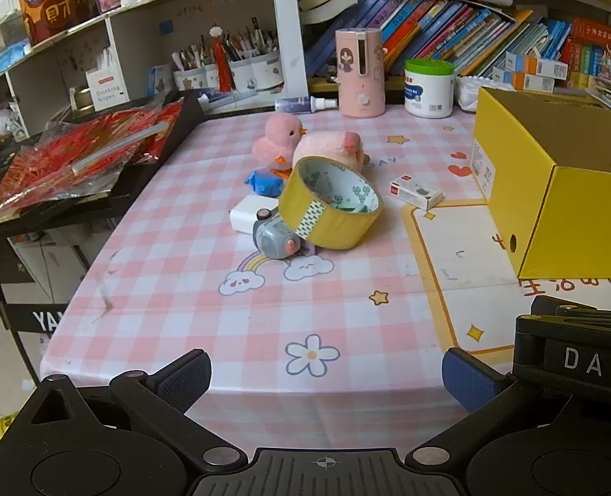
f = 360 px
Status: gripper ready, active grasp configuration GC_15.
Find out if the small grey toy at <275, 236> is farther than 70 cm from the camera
no
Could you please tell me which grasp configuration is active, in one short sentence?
The active grasp configuration is GC_15.
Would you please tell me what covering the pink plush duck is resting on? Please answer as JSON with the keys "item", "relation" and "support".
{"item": "pink plush duck", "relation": "on", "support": "pink checked tablecloth"}
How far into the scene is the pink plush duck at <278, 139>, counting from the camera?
About 43.1 cm from the camera.
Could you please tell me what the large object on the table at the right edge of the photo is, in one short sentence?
It is an open yellow box.
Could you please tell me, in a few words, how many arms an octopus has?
Eight arms.
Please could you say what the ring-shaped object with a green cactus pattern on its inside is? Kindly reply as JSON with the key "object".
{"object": "roll of tape"}
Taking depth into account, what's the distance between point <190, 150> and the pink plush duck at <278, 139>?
24.9 cm or so.
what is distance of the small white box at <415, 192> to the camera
The camera is 38.6 cm from the small white box at <415, 192>.
